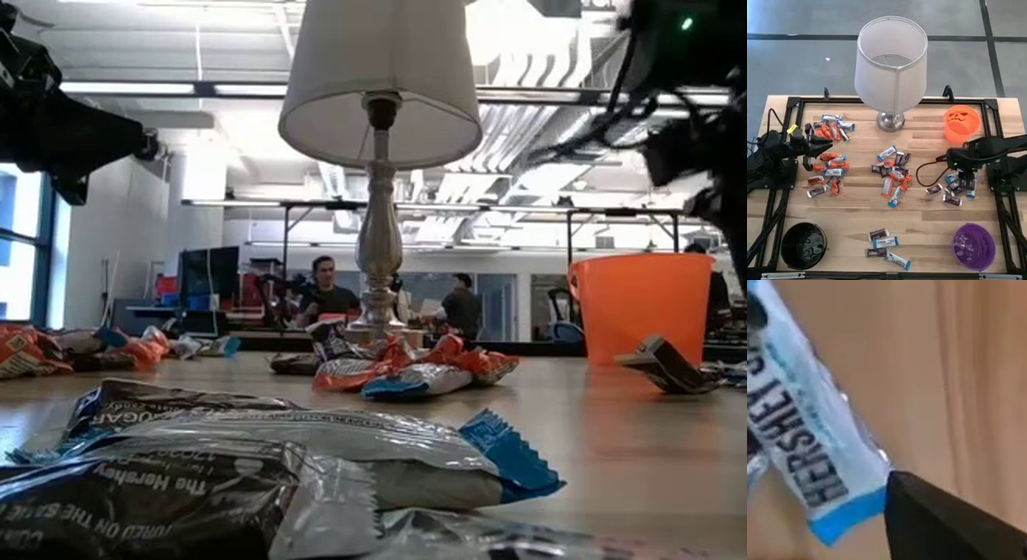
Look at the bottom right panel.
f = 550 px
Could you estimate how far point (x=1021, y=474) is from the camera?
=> Close to 19.4 cm.
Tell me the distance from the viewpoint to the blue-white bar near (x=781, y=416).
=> 16.4 cm or so.
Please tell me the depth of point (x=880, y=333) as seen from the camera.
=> 16.9 cm from the camera.
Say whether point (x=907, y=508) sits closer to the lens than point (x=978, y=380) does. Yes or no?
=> Yes
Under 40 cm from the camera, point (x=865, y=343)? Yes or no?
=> Yes
